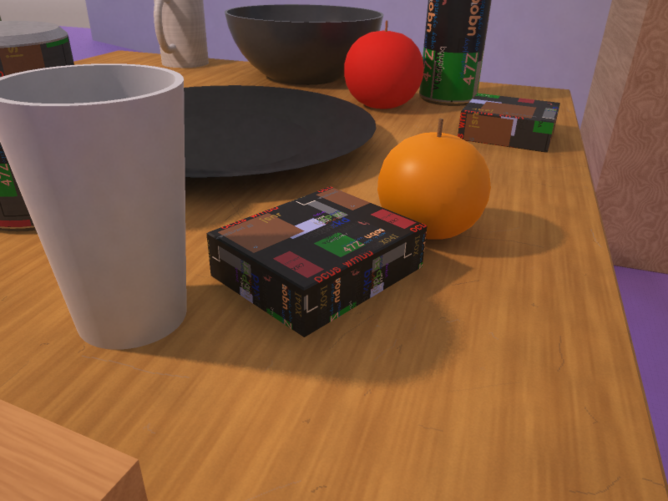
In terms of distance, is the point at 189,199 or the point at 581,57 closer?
the point at 189,199

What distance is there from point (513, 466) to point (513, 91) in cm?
58.2

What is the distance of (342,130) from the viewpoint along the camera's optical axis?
18.83 inches

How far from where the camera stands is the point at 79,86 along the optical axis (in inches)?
9.13

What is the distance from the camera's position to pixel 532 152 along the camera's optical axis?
1.563 ft

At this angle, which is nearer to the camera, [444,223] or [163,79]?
[163,79]

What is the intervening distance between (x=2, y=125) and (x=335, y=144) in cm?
28.9

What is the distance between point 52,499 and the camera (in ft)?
0.396

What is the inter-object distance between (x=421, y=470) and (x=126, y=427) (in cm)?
10.6

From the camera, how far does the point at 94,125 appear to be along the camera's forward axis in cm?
18.1

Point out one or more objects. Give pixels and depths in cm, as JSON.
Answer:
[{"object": "cup", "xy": [104, 191], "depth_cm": 19.4}, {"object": "bowl", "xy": [300, 41], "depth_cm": 60.9}]

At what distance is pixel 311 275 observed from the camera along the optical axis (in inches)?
9.50

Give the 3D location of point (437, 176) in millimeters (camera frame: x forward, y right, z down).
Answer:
(293, 56, -40)

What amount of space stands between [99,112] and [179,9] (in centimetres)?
62.1

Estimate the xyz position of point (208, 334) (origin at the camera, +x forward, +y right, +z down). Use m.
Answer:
(0.247, -0.057, 0.038)

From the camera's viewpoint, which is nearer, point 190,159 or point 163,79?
point 163,79

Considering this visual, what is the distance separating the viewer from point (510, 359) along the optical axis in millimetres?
236

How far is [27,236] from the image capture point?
323mm
